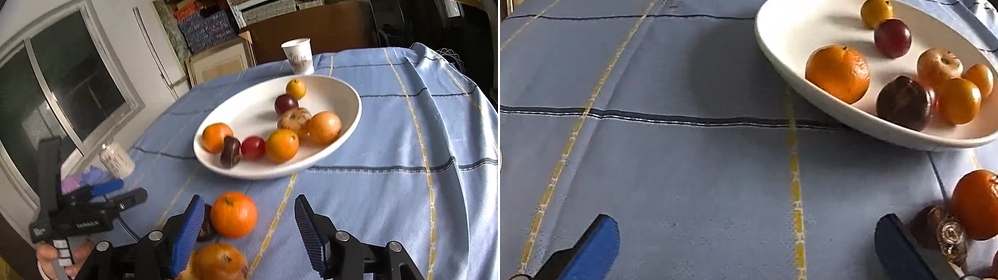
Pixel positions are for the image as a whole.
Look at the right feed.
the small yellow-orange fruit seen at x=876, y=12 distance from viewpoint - 30.9 cm
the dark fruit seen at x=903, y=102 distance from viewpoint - 19.3 cm
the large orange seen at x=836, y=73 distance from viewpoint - 20.0 cm
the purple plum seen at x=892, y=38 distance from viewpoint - 27.1 cm
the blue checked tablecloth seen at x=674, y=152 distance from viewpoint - 20.2 cm
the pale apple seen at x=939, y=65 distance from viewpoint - 23.3 cm
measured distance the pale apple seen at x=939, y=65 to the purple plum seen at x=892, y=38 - 5.6 cm
